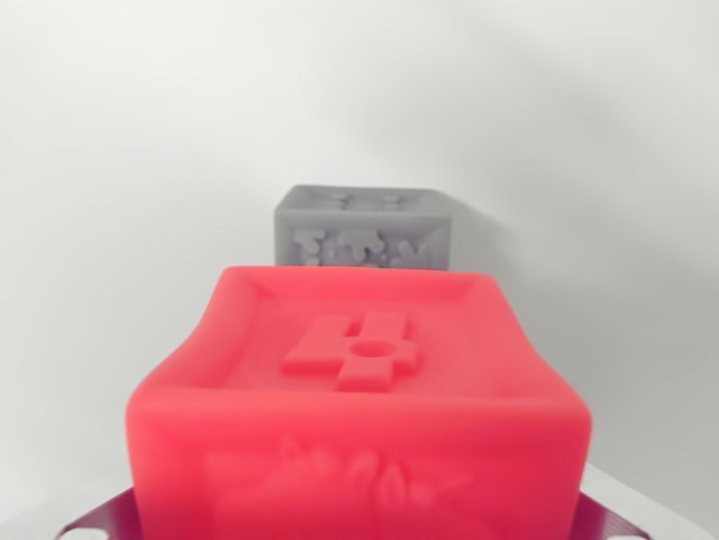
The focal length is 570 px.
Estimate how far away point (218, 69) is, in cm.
21.1
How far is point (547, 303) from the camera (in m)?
0.237
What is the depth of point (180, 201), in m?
0.225
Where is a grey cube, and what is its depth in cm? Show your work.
Position in the image: (383, 227)
Opposite edges: (275, 224), (449, 229)
Apparent size = sqrt((449 - 275)**2 + (229 - 224)**2) = 174 px
Real size ~ 5.4 cm
Distance = focal length * real size / apparent size = 570 * 5.4 / 174 = 17.7 cm
